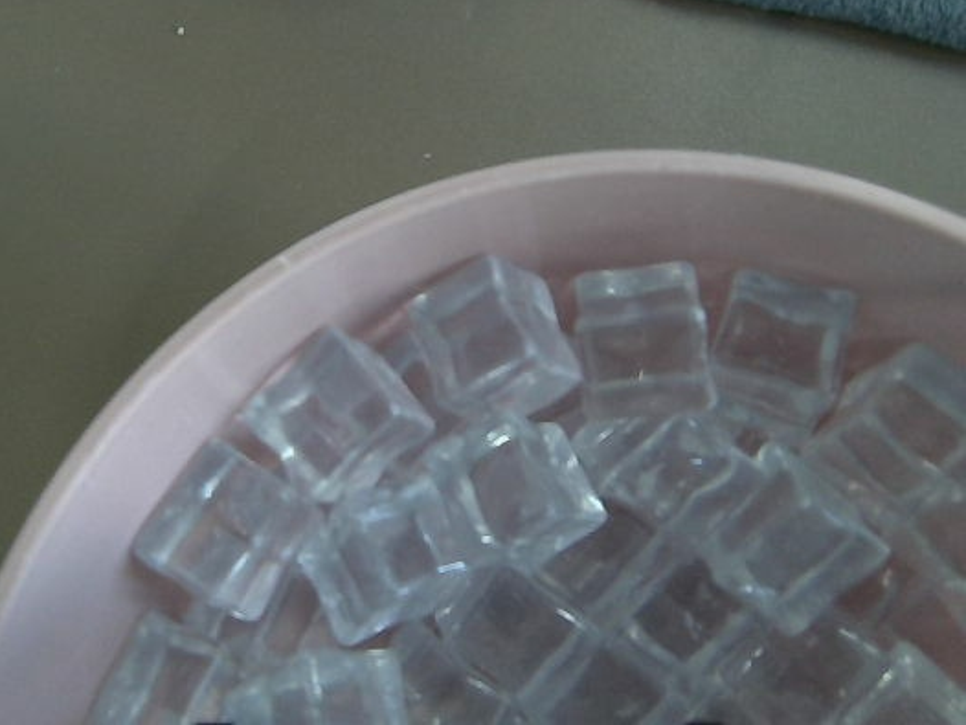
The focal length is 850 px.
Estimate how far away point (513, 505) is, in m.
0.164
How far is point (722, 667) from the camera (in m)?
0.160
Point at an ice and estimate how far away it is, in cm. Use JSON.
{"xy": [224, 531], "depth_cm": 16.9}
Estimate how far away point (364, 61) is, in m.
0.233
